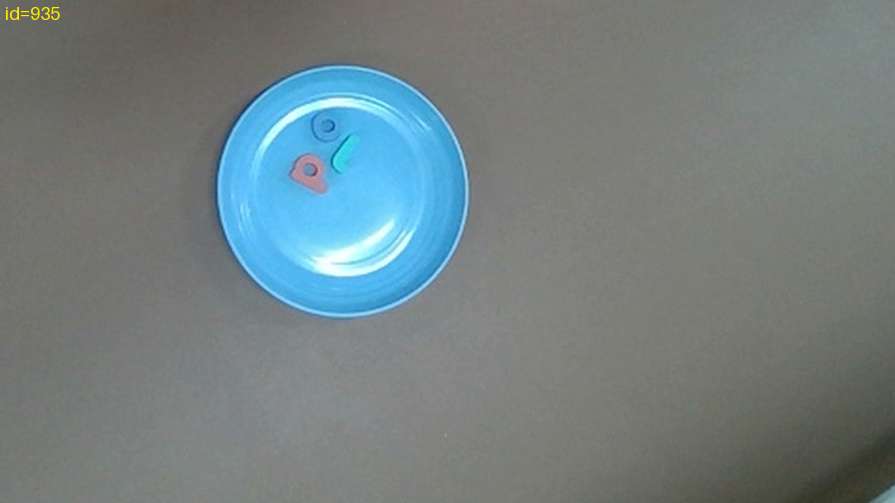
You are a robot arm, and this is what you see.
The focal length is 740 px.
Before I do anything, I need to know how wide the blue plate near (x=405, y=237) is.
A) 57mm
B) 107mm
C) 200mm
C
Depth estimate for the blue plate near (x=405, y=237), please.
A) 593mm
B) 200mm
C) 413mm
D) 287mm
A
